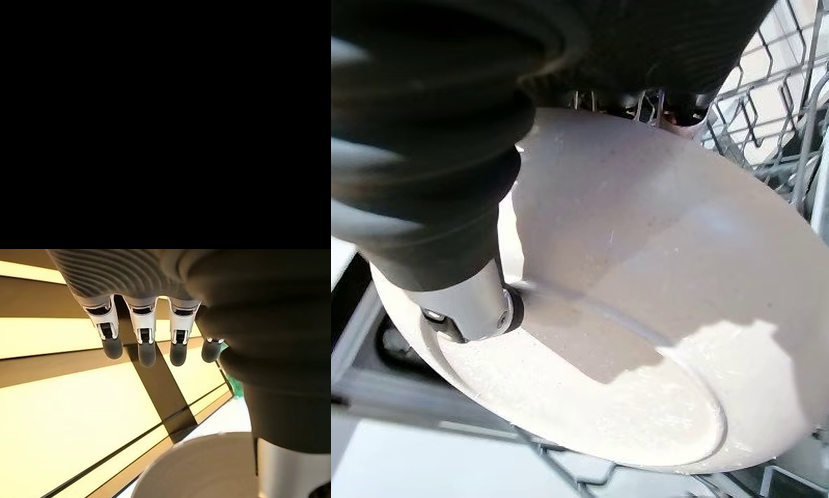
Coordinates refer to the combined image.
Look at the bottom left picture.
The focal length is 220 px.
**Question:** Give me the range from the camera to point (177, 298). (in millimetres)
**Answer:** 113 millimetres

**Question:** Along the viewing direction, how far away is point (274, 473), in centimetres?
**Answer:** 7.1 centimetres

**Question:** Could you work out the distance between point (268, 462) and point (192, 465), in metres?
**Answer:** 0.125 metres

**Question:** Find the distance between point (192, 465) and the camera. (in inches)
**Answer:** 7.3 inches

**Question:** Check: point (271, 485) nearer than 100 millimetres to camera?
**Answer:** yes

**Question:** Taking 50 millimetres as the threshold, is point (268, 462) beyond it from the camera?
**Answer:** yes

